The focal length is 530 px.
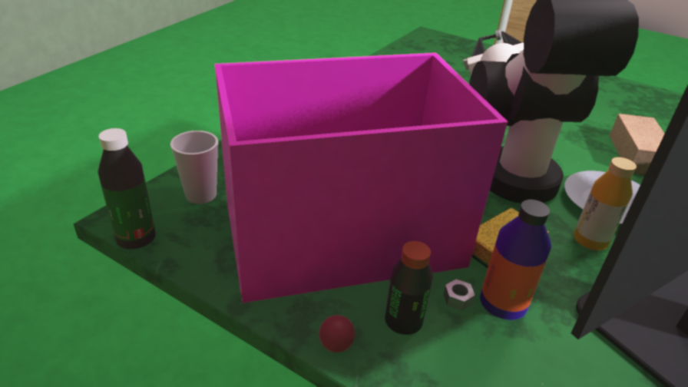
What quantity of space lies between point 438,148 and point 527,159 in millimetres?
298

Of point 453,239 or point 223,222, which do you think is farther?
point 223,222

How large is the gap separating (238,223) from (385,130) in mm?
184

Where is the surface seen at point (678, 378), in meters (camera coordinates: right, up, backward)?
(0.361, -0.200, -0.575)

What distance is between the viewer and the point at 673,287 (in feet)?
2.261

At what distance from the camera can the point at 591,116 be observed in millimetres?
1100

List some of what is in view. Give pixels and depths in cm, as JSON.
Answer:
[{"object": "cup", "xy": [196, 164], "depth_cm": 74.2}, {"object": "nut", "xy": [456, 299], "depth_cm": 64.3}, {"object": "bottle", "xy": [409, 289], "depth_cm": 57.2}]

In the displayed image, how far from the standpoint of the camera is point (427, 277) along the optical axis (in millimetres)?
573

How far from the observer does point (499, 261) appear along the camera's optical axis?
0.608 m

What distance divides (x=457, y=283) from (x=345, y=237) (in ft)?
0.518

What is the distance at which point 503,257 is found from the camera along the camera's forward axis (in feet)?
1.970

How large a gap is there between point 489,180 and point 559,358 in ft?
0.707

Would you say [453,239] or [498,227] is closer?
[453,239]

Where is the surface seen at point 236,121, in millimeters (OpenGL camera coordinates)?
(-143, 96, -711)

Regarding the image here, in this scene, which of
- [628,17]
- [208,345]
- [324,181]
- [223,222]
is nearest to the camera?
[324,181]

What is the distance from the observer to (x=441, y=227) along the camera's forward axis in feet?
2.144

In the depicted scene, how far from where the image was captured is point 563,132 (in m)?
1.036

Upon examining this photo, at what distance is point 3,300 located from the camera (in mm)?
1759
